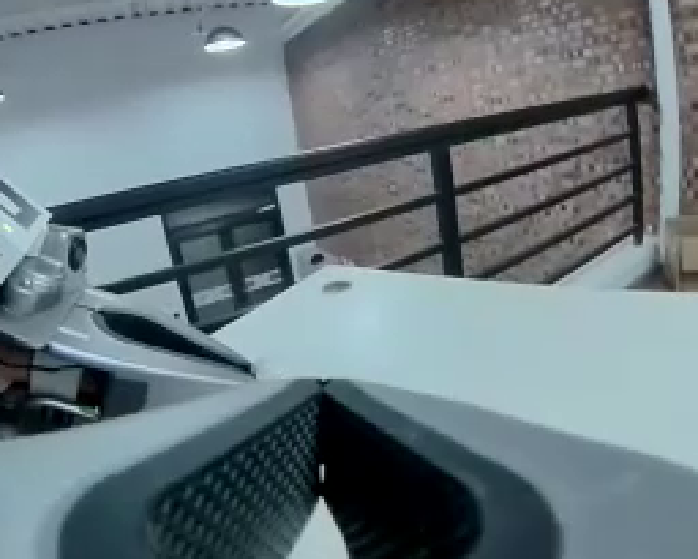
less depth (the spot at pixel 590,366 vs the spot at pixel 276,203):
the spot at pixel 590,366
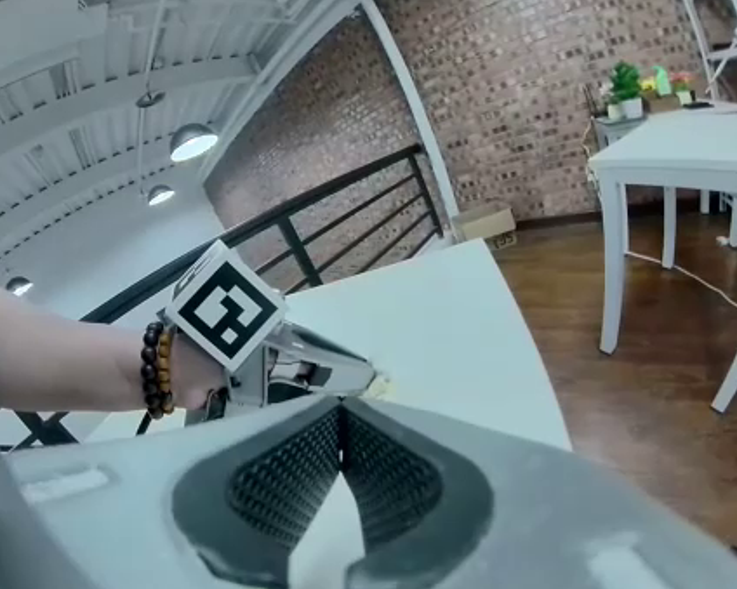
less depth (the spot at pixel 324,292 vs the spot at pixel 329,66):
the spot at pixel 324,292
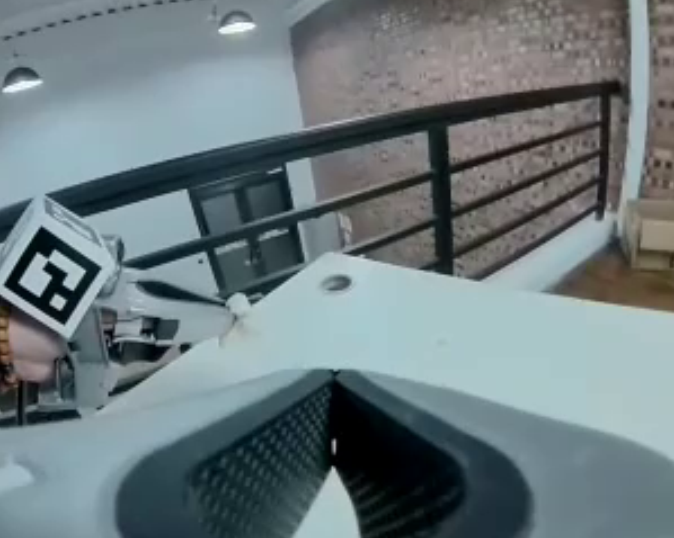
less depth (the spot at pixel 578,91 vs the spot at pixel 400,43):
the spot at pixel 578,91
